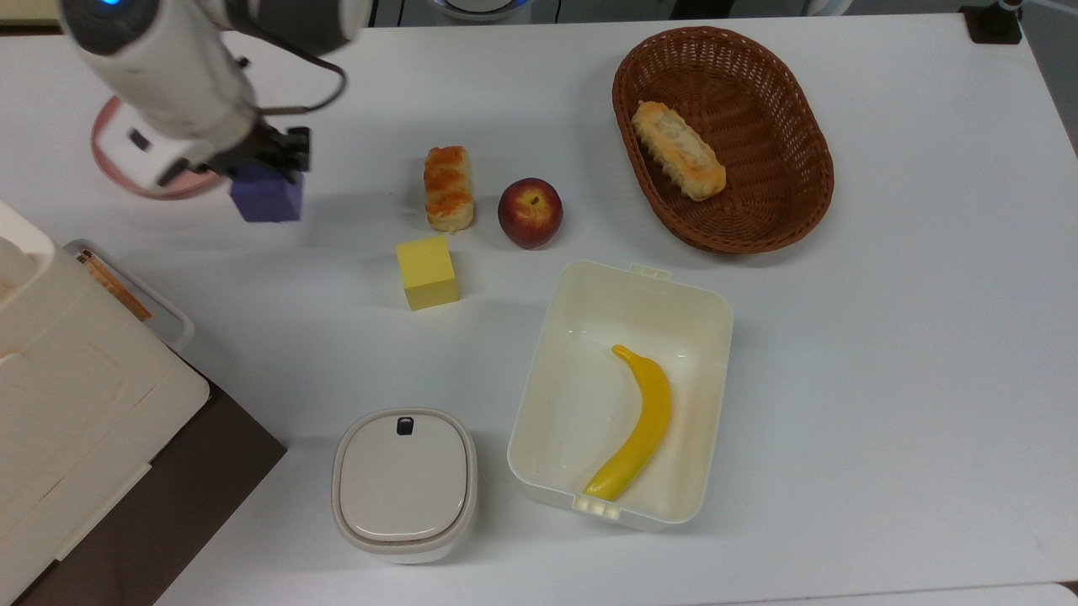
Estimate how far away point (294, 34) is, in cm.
54.6
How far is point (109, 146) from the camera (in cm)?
61.5
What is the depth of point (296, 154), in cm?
74.4
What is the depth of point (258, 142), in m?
0.691
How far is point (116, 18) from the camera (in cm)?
47.8
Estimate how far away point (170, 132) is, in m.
0.598
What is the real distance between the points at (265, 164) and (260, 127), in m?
0.067
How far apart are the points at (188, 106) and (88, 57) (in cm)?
7.6
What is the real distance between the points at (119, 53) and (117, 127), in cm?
14.7
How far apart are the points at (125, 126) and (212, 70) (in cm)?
11.6
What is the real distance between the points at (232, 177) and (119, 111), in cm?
18.8
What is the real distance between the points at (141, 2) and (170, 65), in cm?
4.3
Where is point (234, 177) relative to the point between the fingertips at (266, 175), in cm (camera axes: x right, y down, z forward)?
-2.5, 0.6, -2.7
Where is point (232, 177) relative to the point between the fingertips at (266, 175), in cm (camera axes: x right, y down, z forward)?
-2.6, 0.7, -3.0
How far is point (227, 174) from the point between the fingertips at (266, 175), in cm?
4.7
